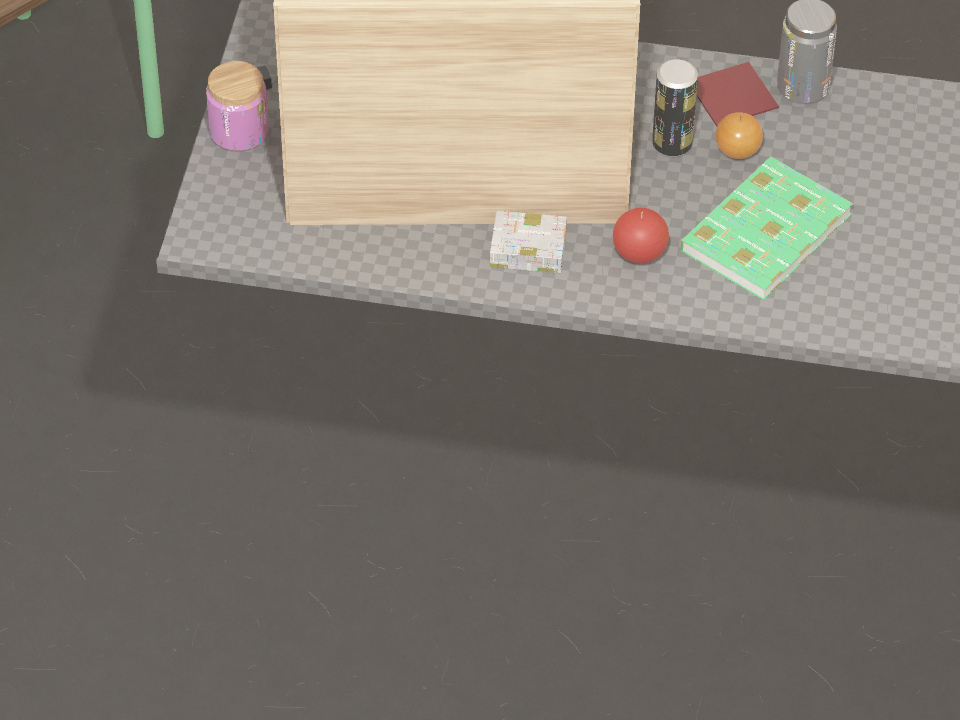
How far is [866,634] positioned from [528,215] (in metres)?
1.030

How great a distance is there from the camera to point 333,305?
17.207 feet

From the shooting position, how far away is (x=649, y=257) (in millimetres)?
4117

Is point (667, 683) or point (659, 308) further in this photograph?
point (667, 683)

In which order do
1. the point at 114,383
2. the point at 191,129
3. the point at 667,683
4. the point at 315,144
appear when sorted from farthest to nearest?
the point at 191,129 > the point at 114,383 > the point at 667,683 > the point at 315,144

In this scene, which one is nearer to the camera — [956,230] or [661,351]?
[956,230]

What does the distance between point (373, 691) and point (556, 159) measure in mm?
1021

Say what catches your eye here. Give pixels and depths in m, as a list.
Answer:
- book [766,227]: 4.163 m

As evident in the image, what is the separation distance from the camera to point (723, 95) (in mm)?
4339

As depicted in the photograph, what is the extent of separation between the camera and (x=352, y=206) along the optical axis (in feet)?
13.662

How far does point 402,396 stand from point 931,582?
87.9 cm

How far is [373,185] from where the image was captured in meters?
4.135

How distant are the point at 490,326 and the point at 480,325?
0.016 meters

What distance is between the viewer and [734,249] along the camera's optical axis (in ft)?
13.576

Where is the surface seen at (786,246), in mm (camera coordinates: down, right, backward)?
(-145, 390, -4142)

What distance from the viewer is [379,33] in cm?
393.0

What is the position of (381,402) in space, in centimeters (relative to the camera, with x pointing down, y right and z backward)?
(6.7, -15.5, -511.5)

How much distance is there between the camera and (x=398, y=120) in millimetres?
4045
